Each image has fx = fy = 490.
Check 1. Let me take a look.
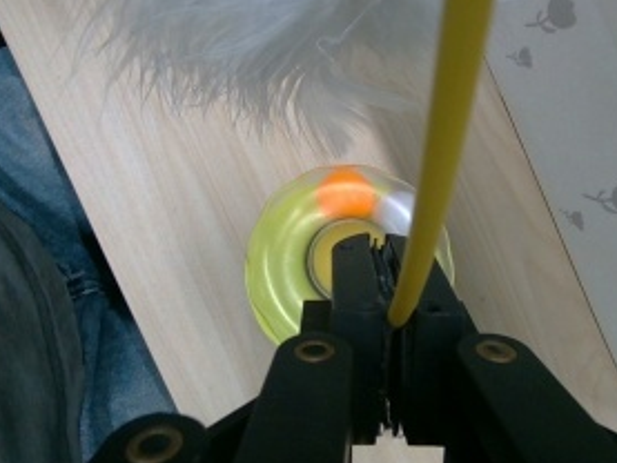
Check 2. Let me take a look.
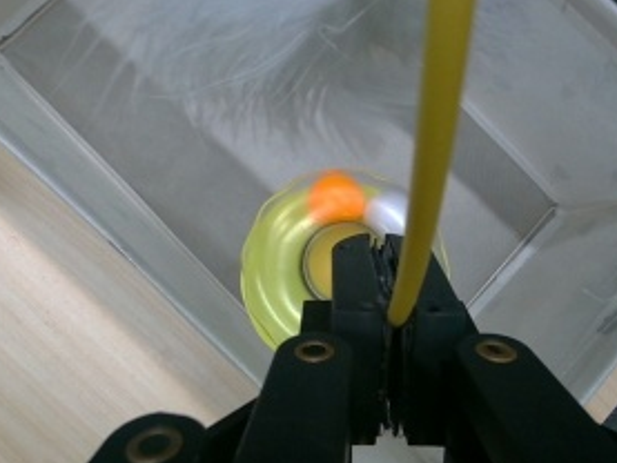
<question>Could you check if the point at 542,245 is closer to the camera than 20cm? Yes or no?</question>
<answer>No</answer>
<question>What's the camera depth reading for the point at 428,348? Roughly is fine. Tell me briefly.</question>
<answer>Around 8cm.</answer>
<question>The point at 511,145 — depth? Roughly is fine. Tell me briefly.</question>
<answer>The point at 511,145 sits about 43cm away.</answer>
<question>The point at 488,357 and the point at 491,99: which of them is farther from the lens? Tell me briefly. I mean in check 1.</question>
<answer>It's the point at 491,99.</answer>
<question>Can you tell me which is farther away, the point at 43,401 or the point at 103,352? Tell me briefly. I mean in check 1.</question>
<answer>The point at 103,352 is farther.</answer>
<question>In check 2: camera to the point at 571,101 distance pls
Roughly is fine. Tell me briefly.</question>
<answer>It's roughly 34cm from the lens.</answer>
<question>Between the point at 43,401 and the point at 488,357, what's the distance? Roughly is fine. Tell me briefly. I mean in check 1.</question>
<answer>approx 31cm</answer>
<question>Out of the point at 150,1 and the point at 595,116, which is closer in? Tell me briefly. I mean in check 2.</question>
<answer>The point at 595,116 is nearer the lens.</answer>
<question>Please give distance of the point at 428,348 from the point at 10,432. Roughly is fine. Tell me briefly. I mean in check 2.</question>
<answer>That's roughly 45cm.</answer>
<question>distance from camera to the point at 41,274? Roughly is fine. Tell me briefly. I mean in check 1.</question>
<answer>The point at 41,274 sits about 31cm away.</answer>
